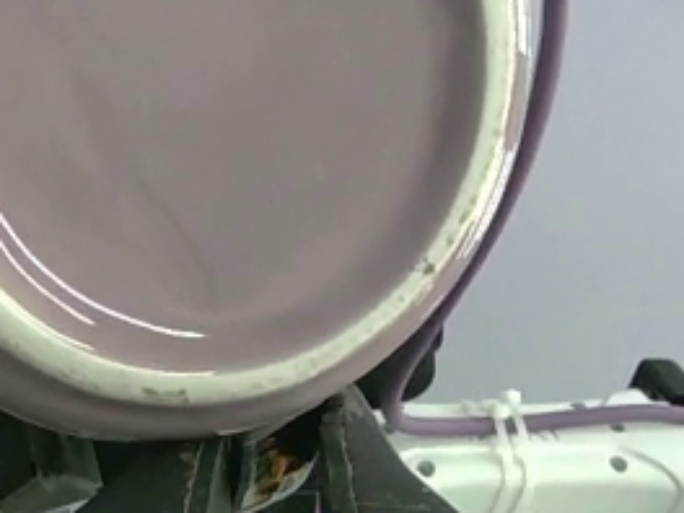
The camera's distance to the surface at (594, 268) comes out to 76.6 centimeters.
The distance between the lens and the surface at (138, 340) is 10.6 centimeters.
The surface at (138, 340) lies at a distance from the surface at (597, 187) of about 68.2 centimeters.
